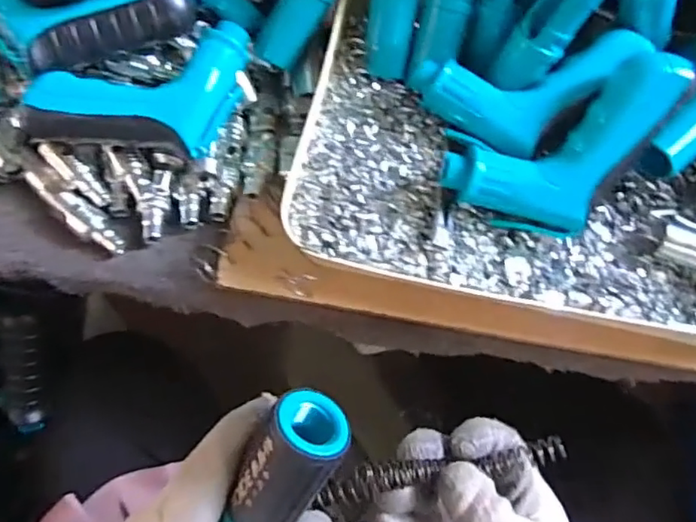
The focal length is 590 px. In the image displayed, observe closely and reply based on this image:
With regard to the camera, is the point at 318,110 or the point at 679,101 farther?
the point at 318,110

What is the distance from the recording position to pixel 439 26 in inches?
14.56

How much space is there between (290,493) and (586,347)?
0.23m

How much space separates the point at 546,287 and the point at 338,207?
13.0 cm

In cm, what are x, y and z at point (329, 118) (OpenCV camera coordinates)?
(-1.2, -9.0, 37.1)

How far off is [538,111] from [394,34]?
0.343 feet

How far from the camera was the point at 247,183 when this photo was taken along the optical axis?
0.40 meters

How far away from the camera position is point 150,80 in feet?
1.30

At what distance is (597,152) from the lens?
12.80 inches

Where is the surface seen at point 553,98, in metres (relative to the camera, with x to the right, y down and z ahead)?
(0.120, -0.095, 0.346)

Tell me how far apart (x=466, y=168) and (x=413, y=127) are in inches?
2.33

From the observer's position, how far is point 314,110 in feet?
1.23

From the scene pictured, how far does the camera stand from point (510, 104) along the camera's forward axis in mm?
351

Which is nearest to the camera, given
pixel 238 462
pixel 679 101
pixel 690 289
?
pixel 238 462

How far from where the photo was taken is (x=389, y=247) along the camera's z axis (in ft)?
1.14

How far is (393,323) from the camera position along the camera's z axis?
1.275 feet

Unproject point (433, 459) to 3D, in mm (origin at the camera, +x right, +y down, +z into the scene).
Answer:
(42, 99, 302)

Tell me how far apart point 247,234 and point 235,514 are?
0.19 m

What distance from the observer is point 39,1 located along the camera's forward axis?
1.208 ft

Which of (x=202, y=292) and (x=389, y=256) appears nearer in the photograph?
(x=389, y=256)

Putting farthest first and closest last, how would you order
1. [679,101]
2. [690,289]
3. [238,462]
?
[690,289] → [679,101] → [238,462]

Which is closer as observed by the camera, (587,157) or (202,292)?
(587,157)

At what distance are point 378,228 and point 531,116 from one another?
0.11 metres
